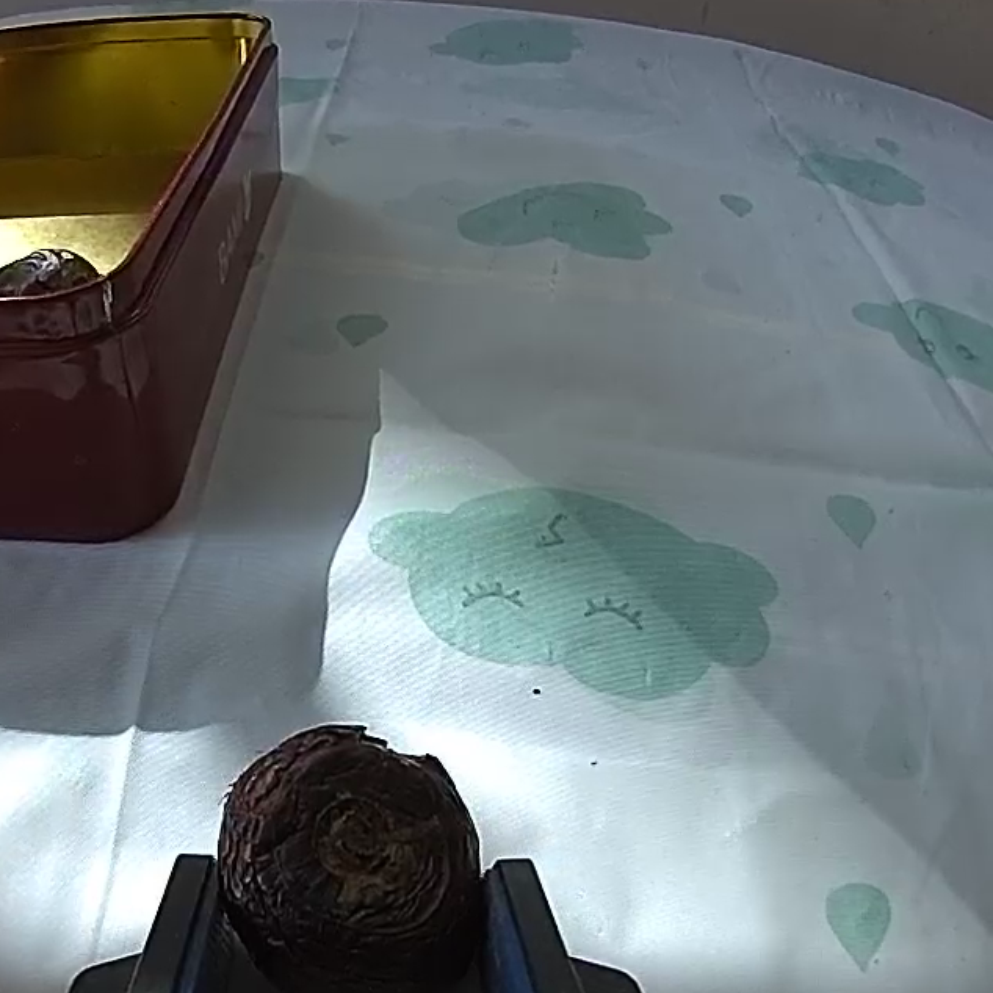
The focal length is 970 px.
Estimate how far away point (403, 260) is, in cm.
23.7
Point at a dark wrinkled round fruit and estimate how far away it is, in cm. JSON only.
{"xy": [350, 860], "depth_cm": 11.1}
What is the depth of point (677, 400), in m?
0.202
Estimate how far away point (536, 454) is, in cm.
18.8
